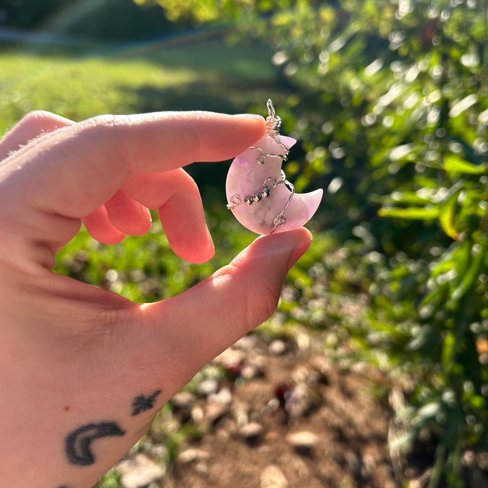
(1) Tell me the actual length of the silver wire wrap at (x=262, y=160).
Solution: The longest visible dimension of the silver wire wrap at (x=262, y=160) is 4.2 centimetres.
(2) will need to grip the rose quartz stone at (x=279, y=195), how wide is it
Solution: The estimated width of the rose quartz stone at (x=279, y=195) is 2.8 centimetres.
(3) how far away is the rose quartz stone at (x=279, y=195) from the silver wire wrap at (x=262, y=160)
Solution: The straight-line distance between the silver wire wrap at (x=262, y=160) and the rose quartz stone at (x=279, y=195) is 1.2 centimetres.
